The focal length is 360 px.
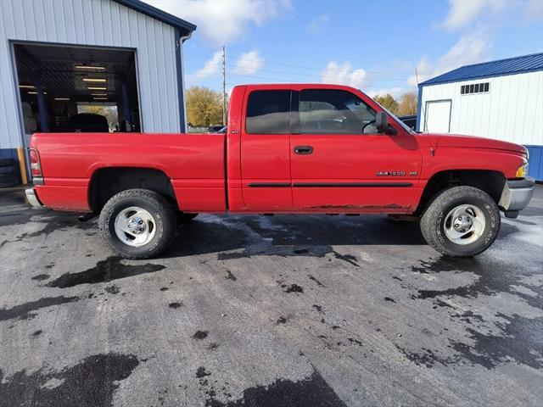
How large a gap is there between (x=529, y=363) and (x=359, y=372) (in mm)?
1195

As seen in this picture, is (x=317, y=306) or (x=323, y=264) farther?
(x=323, y=264)

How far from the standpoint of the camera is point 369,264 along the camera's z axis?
4.30 meters

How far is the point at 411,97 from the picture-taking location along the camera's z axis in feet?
233

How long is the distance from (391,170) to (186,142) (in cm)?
244

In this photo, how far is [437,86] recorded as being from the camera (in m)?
14.9

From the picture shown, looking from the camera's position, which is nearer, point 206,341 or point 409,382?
point 409,382

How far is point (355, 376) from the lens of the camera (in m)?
2.35

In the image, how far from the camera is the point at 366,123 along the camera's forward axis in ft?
14.3

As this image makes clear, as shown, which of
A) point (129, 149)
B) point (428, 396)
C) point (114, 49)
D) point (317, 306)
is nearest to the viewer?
point (428, 396)

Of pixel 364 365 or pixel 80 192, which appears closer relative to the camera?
pixel 364 365

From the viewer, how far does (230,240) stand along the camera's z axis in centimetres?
520

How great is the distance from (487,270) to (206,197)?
3.38m

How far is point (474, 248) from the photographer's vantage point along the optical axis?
14.6 feet

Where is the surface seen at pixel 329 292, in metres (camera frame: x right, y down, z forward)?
(0.57, 0.87, 3.55)

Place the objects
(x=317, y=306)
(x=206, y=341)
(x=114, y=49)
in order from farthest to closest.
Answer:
1. (x=114, y=49)
2. (x=317, y=306)
3. (x=206, y=341)

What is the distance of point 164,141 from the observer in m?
4.25

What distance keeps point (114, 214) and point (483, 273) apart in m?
4.34

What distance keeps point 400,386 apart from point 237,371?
103 cm

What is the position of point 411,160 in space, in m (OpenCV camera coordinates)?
(1.65, -0.51, 4.27)

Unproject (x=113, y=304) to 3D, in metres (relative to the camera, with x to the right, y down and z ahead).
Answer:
(-1.45, 0.93, 3.31)

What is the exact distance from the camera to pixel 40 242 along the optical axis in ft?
16.8

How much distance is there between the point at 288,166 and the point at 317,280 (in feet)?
4.43
